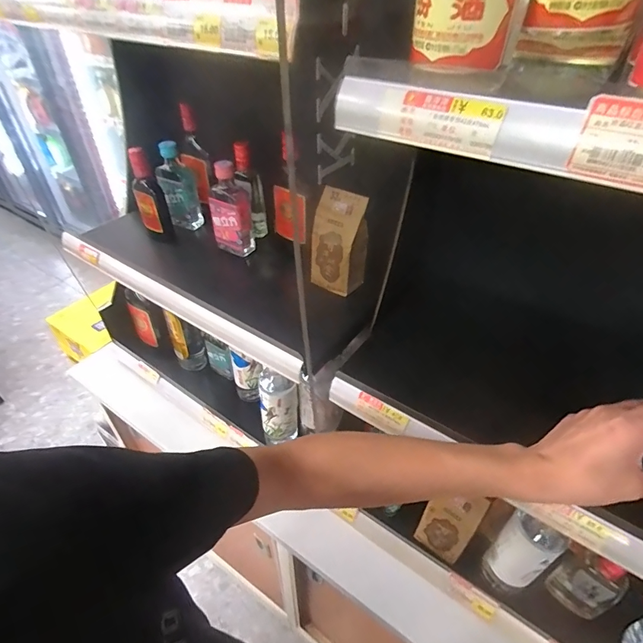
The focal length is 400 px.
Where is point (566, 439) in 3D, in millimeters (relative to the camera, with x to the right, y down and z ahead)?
(214, 103, 351)

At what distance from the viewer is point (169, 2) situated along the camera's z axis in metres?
0.310

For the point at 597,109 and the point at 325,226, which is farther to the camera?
the point at 325,226

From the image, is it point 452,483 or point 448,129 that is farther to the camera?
point 452,483

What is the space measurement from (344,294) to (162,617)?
44.0 cm

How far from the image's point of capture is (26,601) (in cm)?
20.6

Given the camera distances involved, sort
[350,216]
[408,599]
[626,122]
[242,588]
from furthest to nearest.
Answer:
[242,588] → [408,599] → [350,216] → [626,122]

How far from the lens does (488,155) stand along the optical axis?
24.3 cm

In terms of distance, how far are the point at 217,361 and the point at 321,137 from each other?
0.595 m

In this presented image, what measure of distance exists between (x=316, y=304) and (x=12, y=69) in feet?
6.650

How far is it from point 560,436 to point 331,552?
451 mm

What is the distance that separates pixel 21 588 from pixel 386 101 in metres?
0.344

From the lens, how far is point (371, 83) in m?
0.262

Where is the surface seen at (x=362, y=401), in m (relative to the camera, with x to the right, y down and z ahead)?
(0.048, 0.095, 0.474)

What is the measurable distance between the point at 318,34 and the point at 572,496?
0.410 m

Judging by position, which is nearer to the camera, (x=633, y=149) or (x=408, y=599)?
(x=633, y=149)

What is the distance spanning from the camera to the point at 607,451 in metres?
0.329

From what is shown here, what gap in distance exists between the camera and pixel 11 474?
226 millimetres

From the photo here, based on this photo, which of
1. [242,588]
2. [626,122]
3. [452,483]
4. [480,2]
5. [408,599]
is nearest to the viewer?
[626,122]

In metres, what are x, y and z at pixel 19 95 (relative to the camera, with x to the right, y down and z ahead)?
(-1.456, -1.090, 1.941)

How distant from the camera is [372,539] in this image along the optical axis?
0.649 metres

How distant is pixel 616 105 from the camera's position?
0.207 meters

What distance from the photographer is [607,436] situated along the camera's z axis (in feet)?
1.096
